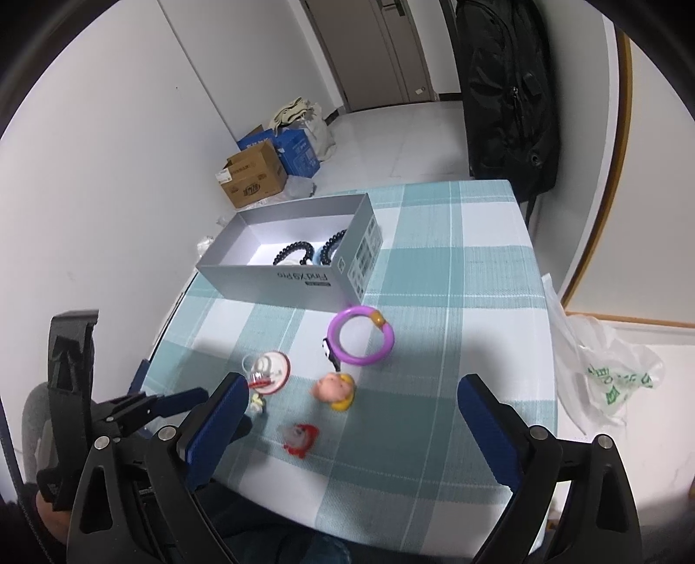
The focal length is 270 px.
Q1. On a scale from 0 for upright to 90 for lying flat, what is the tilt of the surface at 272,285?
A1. 1°

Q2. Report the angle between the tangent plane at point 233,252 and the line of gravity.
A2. 0°

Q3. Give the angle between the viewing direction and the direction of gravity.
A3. 45°

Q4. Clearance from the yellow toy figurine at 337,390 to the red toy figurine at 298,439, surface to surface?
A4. 2.0 cm

